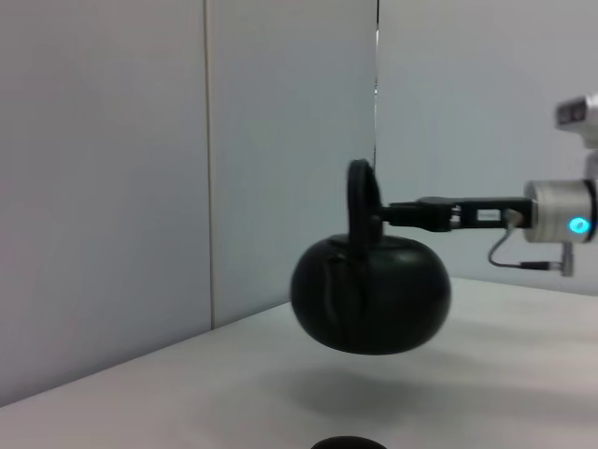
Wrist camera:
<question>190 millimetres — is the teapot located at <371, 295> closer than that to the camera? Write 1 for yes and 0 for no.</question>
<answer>0</answer>
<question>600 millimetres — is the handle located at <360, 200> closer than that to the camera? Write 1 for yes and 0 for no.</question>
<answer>1</answer>
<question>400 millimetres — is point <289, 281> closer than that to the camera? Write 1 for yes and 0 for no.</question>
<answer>0</answer>
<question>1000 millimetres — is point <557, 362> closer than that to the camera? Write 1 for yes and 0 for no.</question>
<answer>1</answer>
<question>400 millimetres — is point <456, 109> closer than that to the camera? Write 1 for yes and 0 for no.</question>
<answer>0</answer>
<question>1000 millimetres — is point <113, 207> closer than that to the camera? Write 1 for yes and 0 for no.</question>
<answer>1</answer>
